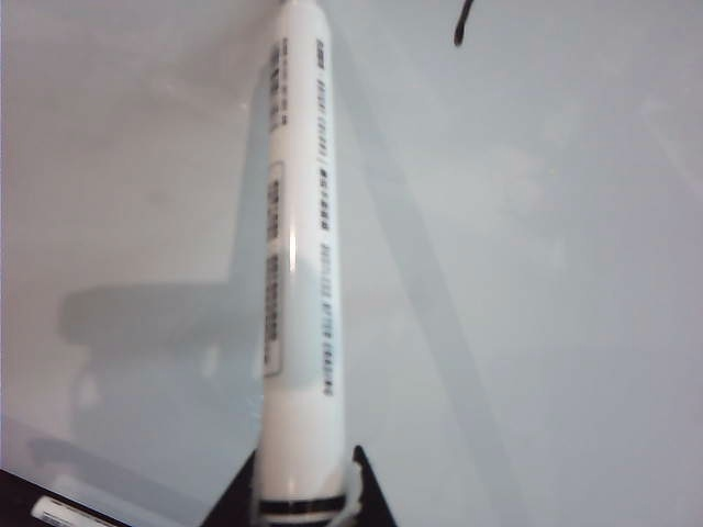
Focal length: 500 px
(1) For this image, determine the depth of the spot at (315, 394).
Solution: 9 centimeters
(2) i need the depth for the spot at (124, 418)
Solution: 30 centimeters
(3) How far does the spot at (312, 419) lie from the point of view of this shot?
Solution: 9 centimeters
(4) What's the distance to the spot at (282, 389) from the camera position?
Solution: 9 centimeters
(5) How far from the spot at (315, 394) is the spot at (282, 348)?
Solution: 1 centimeter
